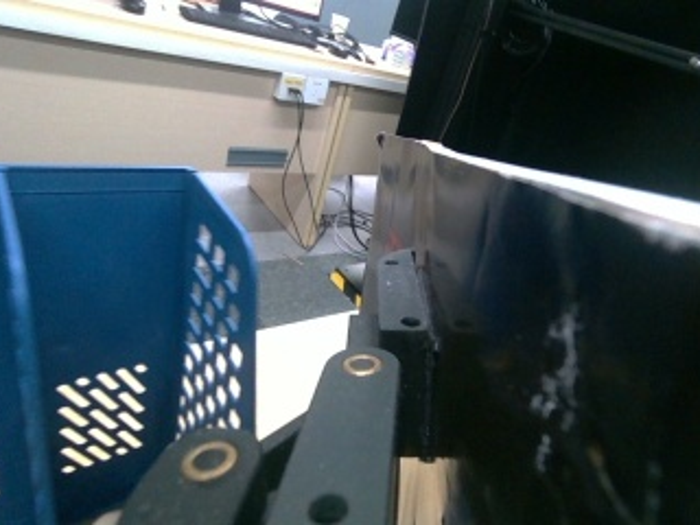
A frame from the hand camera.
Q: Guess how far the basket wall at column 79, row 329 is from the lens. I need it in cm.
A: Looks like 27.4 centimetres.
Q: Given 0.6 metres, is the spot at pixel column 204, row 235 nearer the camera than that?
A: yes
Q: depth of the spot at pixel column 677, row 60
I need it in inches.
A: 41.5 inches, roughly.
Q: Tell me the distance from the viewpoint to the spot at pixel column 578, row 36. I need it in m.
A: I'd estimate 1.322 metres.
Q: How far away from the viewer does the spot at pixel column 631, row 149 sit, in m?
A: Close to 1.221 metres.
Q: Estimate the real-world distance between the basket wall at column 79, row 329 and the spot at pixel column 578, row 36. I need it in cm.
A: Straight line: 149.5 centimetres.
